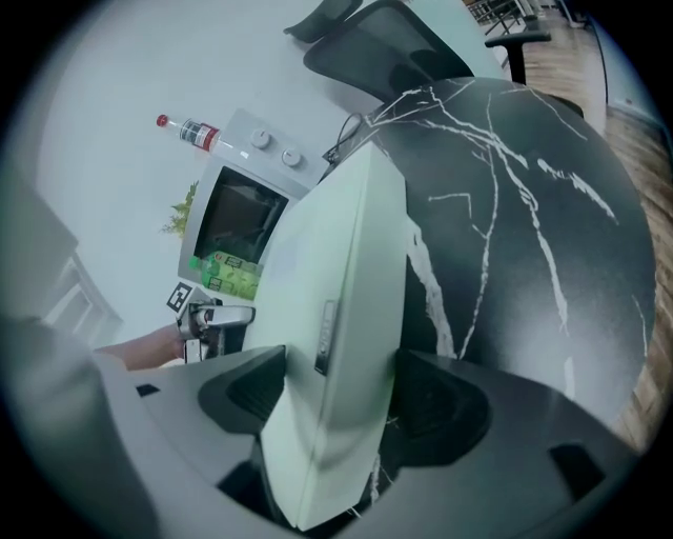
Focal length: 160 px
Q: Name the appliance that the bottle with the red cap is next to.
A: the microwave
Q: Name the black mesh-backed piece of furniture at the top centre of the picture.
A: an office chair
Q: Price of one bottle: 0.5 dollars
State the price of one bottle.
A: 0.5 dollars
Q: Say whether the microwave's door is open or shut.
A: shut
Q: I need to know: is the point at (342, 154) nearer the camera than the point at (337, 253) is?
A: no
